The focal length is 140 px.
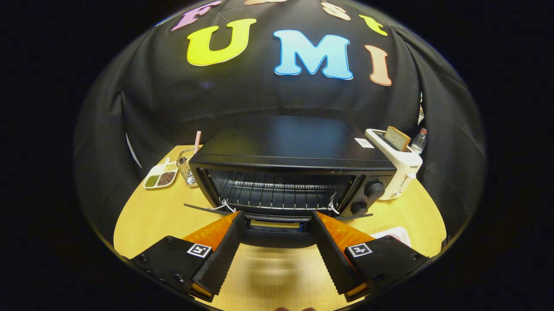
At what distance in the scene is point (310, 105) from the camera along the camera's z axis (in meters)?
0.562

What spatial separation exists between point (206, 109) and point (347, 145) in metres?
0.566

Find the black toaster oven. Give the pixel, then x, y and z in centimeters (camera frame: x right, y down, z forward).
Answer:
[285, 147], at (0.7, -1.9, 21.1)

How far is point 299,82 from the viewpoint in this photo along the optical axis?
0.498 m

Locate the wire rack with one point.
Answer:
(277, 190)

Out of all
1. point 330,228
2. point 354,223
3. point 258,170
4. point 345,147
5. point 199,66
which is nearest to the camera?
point 330,228

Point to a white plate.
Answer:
(392, 233)

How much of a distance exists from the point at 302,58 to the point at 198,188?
678 mm

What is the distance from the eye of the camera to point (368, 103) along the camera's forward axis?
566 mm

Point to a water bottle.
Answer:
(419, 140)

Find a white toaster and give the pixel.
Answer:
(400, 166)

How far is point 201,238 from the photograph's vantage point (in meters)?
0.075

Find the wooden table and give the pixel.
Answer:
(147, 216)

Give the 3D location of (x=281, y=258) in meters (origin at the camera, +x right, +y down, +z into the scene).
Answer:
(0.000, 0.222, 0.195)

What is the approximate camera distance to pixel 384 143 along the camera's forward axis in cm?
31.0

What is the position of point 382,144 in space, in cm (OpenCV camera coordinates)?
(28.1, -4.3, 30.9)

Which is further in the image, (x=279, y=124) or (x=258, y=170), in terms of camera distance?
(x=279, y=124)

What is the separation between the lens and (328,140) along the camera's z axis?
9.41 inches

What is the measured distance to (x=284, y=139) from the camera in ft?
0.775

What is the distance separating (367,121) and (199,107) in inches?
33.04

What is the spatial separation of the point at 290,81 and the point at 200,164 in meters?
0.512

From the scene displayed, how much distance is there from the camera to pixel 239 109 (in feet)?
1.762

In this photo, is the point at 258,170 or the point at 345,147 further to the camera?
the point at 345,147
